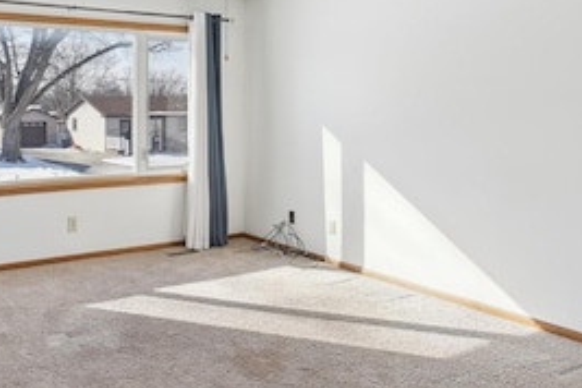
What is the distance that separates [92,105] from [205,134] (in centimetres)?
111

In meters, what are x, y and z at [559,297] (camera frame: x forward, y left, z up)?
(4.40, -1.53, -0.58)

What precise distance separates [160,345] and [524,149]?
2.57 meters

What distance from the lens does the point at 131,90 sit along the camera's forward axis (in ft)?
18.9

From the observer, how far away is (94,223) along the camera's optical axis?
18.1ft

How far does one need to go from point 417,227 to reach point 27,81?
3351 mm

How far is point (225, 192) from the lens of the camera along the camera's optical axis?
6.20 m

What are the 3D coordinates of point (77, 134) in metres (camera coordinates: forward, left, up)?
(5.43, 1.93, 0.53)

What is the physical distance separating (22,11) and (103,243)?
2.19 m

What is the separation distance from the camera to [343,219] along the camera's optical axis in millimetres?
5631

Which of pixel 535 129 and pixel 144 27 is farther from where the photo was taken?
pixel 144 27

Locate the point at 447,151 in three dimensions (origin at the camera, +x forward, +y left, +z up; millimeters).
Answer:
(4804, -1045, 330)

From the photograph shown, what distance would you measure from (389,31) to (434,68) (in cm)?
52

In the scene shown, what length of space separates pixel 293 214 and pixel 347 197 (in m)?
0.73

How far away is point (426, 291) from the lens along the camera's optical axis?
5102 mm

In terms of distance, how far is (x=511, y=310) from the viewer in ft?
15.2

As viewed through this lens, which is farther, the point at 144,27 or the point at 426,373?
the point at 144,27

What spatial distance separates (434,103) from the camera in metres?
4.84

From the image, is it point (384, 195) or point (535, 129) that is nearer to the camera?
point (535, 129)

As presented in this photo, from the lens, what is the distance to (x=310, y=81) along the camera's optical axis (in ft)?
18.9

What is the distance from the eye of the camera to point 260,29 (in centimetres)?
618
